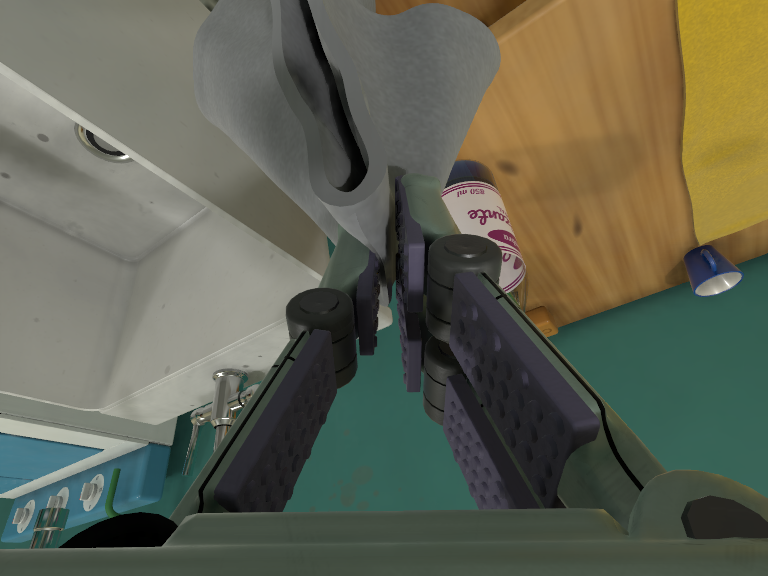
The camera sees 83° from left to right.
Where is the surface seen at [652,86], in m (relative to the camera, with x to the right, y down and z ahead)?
(0.250, -0.188, 0.405)

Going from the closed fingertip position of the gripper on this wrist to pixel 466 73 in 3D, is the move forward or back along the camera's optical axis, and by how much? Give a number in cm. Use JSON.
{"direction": "forward", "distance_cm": 7.0}

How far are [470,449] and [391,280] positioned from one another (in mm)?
60

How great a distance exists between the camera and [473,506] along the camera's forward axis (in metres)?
0.738

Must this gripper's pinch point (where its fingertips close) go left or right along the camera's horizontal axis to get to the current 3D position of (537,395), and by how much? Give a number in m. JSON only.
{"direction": "right", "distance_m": 0.019}

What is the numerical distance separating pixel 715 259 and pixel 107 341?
39.58 inches

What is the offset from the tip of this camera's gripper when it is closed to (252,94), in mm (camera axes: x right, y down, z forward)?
(-71, -96, 100)

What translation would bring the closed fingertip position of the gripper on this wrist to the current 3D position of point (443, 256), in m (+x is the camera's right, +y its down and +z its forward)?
(0.010, 0.001, -0.045)

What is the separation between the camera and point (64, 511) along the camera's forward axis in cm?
43.5

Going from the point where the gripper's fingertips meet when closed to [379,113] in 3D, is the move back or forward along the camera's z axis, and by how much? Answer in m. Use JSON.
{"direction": "forward", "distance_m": 0.044}

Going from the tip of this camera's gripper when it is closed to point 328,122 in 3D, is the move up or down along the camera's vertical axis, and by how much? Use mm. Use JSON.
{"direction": "up", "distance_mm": 52}

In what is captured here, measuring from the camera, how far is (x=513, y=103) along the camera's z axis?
40.6 centimetres

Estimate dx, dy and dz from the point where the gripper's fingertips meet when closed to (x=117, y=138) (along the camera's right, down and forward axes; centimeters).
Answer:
(-20.7, -10.8, 20.5)

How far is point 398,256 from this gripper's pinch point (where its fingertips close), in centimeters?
1.4

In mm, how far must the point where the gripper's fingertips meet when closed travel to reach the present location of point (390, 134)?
69

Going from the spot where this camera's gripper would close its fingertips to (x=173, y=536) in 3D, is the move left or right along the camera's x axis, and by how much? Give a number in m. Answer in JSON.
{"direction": "left", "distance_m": 0.022}

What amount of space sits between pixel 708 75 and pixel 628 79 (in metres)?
0.073

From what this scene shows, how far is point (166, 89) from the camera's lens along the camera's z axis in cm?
41.4

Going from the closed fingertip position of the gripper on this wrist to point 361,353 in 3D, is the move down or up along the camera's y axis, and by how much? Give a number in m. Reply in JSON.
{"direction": "down", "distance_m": 0.023}

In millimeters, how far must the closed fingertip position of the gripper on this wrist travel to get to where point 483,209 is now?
299
